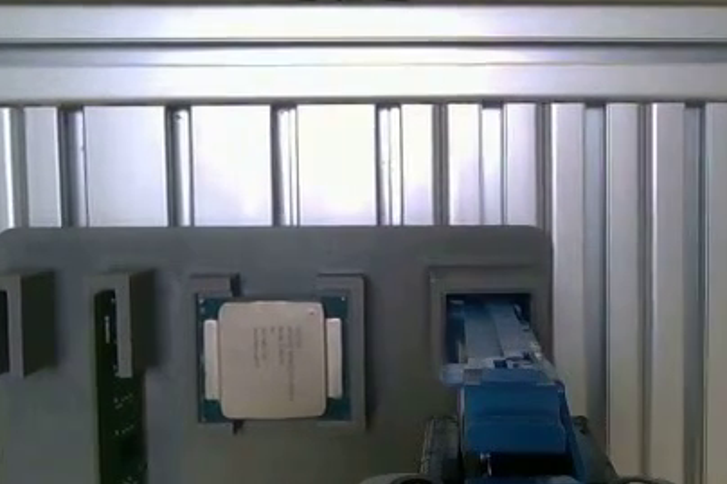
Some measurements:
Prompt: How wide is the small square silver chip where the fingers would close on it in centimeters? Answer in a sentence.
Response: A gripper closing on the small square silver chip needs an opening of about 3.7 cm.

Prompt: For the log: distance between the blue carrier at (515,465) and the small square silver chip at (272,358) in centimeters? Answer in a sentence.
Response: The Euclidean distance from the blue carrier to the small square silver chip measures 15.0 cm.

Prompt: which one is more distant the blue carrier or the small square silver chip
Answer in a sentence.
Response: Out of the blue carrier and the small square silver chip, the one further from the camera is the small square silver chip.

